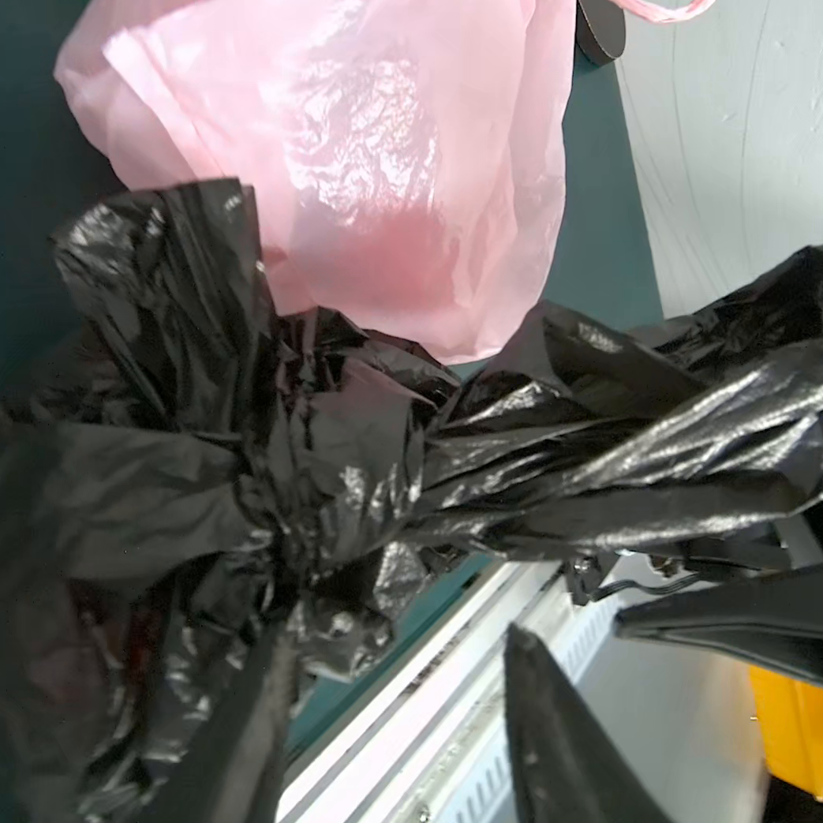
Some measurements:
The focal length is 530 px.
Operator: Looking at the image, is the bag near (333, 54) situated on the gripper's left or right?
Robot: left
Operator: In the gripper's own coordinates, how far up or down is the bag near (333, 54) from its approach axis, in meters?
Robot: up by 0.094
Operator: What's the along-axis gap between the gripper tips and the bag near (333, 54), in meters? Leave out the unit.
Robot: 0.132
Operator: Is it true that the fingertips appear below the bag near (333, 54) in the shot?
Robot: yes
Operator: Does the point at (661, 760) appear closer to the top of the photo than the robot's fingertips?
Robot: no
